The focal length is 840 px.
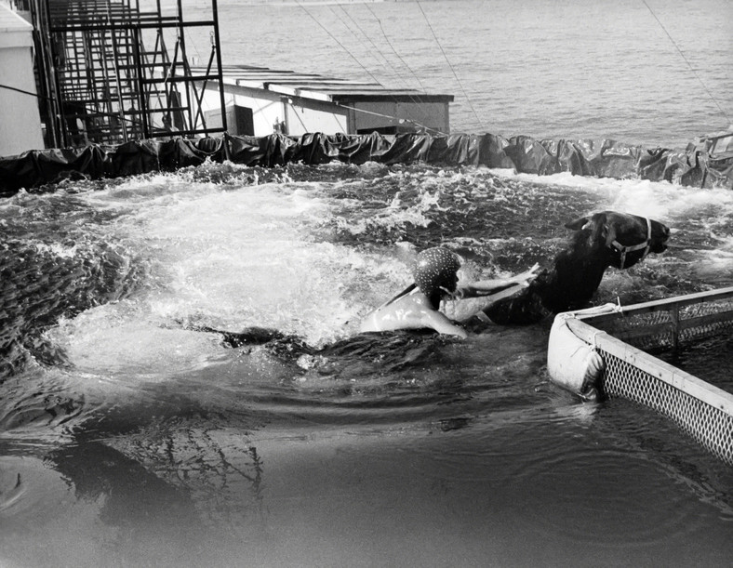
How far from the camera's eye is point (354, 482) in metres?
5.58

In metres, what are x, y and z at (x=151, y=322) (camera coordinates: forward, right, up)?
(9.05, -2.32, -0.41)

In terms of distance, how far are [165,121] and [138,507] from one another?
715 inches

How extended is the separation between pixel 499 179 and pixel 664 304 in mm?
9270

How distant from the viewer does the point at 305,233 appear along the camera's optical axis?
13.1 meters

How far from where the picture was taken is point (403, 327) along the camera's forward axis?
7742mm

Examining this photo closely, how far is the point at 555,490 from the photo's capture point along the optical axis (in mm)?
5504

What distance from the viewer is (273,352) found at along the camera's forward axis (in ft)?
26.2

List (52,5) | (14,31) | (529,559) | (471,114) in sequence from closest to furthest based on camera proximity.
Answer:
(529,559) → (14,31) → (52,5) → (471,114)

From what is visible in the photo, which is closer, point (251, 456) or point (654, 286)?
point (251, 456)

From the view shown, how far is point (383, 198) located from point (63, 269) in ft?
19.9

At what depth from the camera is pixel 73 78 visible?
24.2m

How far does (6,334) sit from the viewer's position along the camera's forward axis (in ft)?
29.0

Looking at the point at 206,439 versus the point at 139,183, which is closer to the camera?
the point at 206,439

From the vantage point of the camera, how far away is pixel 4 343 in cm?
854

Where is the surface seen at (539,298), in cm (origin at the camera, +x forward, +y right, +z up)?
(838, 172, -15)

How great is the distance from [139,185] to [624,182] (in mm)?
9319

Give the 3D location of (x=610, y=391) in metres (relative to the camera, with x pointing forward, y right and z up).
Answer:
(6.63, 1.93, -0.85)

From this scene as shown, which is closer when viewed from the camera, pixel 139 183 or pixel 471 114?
pixel 139 183

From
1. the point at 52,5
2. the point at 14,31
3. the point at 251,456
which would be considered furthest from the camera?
the point at 52,5

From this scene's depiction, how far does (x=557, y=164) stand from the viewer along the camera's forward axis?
16.4 metres

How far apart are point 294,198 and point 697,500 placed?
36.1 ft

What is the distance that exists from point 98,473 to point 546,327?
4.59 meters
